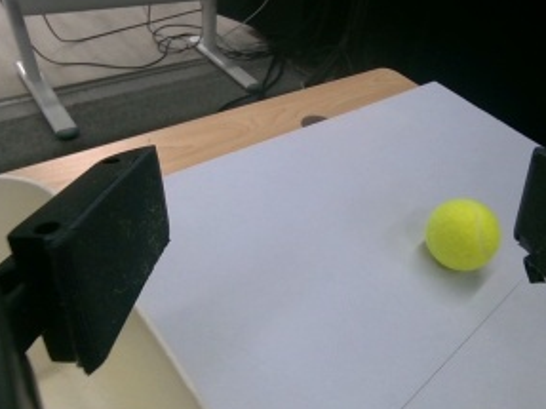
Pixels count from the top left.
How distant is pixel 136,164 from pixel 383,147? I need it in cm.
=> They're about 46.5 centimetres apart.
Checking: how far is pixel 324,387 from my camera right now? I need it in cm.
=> It's about 28.4 centimetres away.
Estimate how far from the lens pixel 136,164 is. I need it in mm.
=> 88 millimetres.
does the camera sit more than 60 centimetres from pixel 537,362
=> No.
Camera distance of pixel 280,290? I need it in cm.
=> Maybe 33.9 centimetres.
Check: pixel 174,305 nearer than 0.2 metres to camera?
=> No.
